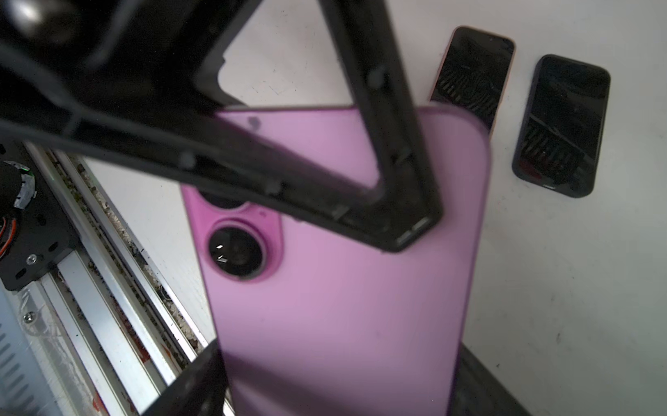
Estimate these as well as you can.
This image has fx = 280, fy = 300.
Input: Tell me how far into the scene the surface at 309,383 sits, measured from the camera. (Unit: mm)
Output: I'd estimate 83 millimeters.
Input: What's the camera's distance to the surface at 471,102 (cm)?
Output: Approximately 29.6 centimeters.
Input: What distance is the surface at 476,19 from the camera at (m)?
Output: About 0.337 meters from the camera.
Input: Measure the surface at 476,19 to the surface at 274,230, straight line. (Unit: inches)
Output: Just about 15.9 inches.
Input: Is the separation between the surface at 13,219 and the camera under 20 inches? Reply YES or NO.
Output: YES
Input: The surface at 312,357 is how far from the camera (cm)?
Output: Somewhere near 8.0 centimeters.
